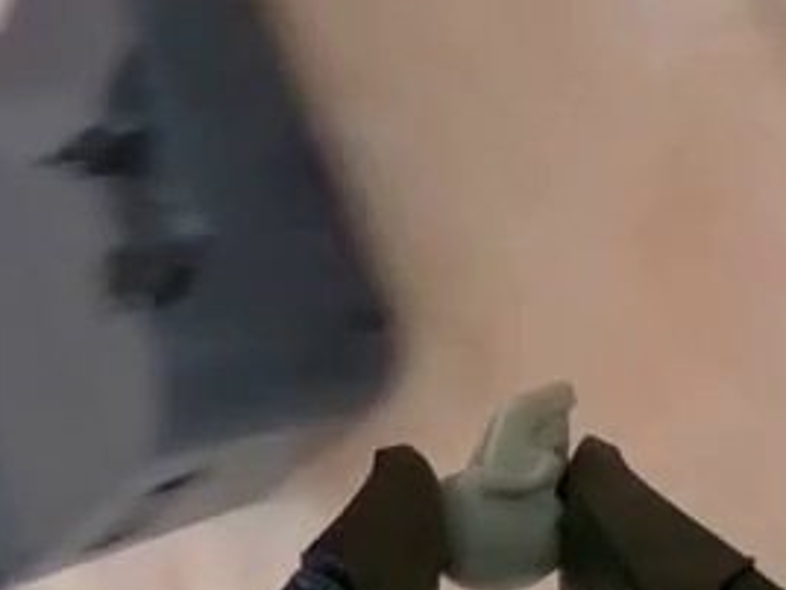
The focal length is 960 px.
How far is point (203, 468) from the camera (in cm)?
25.5
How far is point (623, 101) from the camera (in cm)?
20.6
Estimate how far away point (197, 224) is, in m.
0.240
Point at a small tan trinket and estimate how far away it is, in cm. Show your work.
Location: (500, 509)
Endpoints: (444, 478), (555, 491)
Size in the image = √((555 - 444)² + (491 - 478)²) = 112 px
Actual size ≈ 1.1 cm
Depth = focal length × actual size / size in the image = 960 × 1.1 / 112 = 9.4 cm
